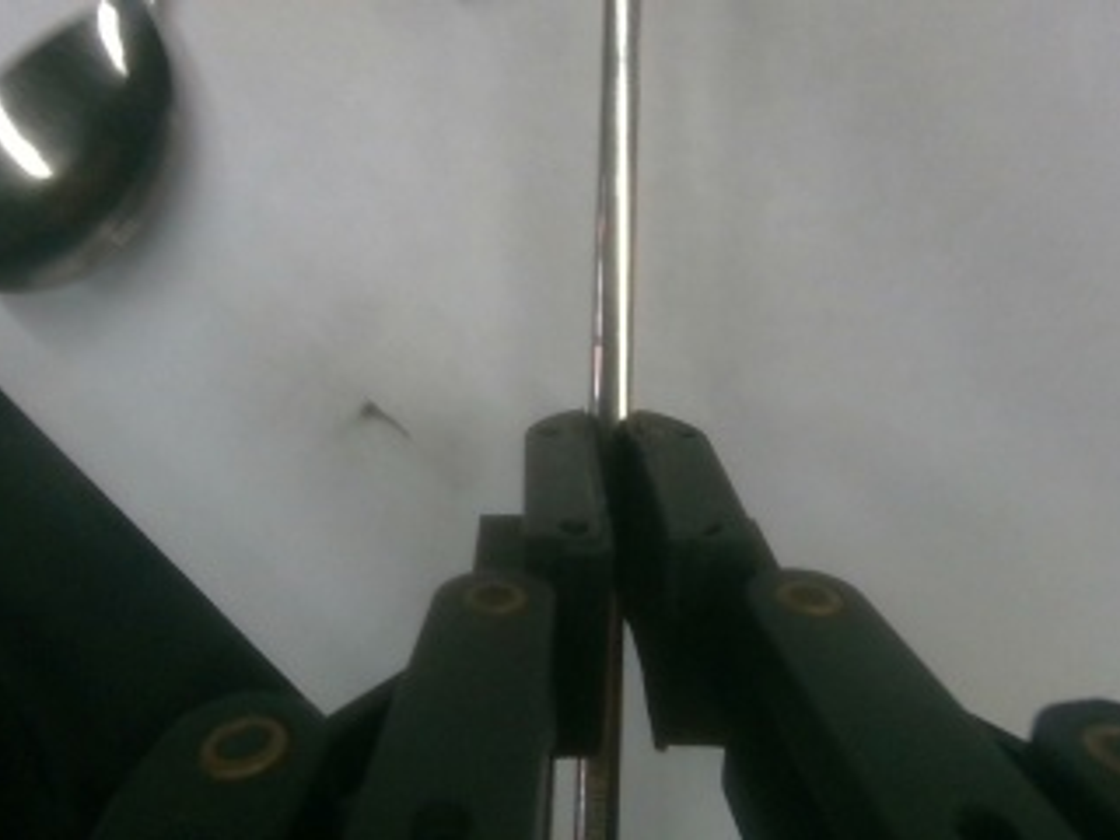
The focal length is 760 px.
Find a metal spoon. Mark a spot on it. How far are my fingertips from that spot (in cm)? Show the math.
Where the fingertips would meet: at (601, 478), depth ≈ 11.2 cm
Metal spoon: at (54, 148), depth ≈ 11.7 cm
Forward = object depth - fingertip depth = 11.7 - 11.2 = 0.5 cm
Right of the fingertips ≈ -8.4 cm
Down from the fingertips ≈ -5.1 cm
Total distance = sqrt(forward^2 + right^2 + down^2) = sqrt(0.5^2 + (-8.4)^2 + (-5.1)^2) = 9.8 cm
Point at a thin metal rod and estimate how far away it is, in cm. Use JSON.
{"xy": [621, 120], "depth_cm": 11.4}
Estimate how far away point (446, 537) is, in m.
0.13
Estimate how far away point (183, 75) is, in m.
0.13
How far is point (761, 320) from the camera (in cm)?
12.9
